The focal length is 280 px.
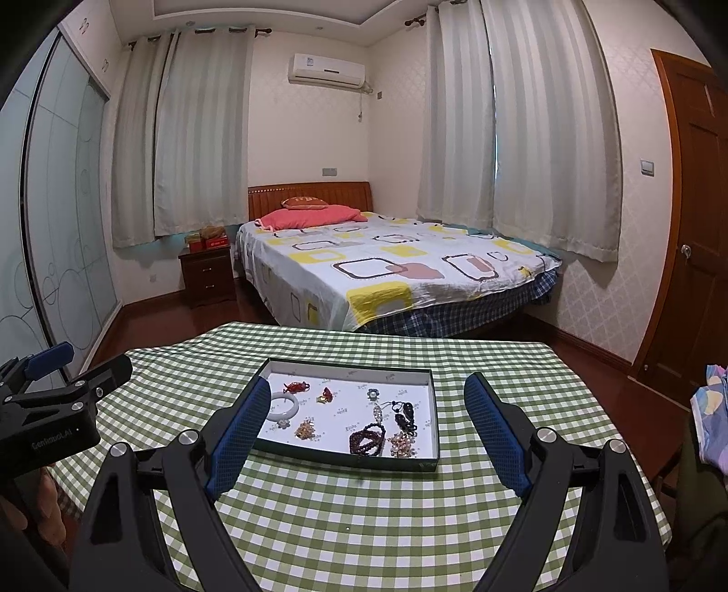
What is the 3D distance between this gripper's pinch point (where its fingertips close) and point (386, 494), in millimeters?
277

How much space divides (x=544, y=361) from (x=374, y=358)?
42.4 centimetres

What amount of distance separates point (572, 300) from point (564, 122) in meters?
1.124

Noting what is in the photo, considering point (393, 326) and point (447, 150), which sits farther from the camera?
point (447, 150)

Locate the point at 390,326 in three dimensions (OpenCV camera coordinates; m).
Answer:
(0.070, 0.064, 0.854)

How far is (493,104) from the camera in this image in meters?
1.468

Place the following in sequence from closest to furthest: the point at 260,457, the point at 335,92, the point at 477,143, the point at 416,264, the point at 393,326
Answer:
the point at 260,457
the point at 393,326
the point at 416,264
the point at 477,143
the point at 335,92

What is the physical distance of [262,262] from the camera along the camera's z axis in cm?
156.3

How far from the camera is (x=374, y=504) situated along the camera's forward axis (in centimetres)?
29.1

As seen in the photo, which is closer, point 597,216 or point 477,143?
point 597,216

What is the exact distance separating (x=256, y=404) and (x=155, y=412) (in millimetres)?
508

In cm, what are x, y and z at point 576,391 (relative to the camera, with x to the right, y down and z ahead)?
(44.4, 18.3, 45.2)

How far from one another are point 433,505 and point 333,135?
10.455 feet

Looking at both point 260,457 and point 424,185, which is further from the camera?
point 424,185

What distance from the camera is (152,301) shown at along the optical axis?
2.121 metres

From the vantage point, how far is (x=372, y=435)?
0.404 metres

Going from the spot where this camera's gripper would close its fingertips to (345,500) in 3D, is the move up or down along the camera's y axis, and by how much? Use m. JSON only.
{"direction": "down", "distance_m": 0.216}

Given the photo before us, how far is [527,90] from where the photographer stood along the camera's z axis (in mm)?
1183

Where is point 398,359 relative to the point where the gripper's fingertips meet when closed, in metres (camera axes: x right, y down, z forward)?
(0.070, 0.089, 0.503)

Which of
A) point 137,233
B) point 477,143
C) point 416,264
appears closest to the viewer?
point 416,264

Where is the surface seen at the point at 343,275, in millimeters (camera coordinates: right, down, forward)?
(-80, -98, 927)

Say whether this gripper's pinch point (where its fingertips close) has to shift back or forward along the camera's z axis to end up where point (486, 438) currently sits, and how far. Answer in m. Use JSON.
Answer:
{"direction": "back", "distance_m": 0.039}

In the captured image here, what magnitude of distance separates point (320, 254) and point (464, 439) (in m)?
1.003

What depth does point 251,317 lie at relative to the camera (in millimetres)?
1952

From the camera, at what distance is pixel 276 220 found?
219.2 cm

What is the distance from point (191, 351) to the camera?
622 mm

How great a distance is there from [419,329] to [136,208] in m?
2.499
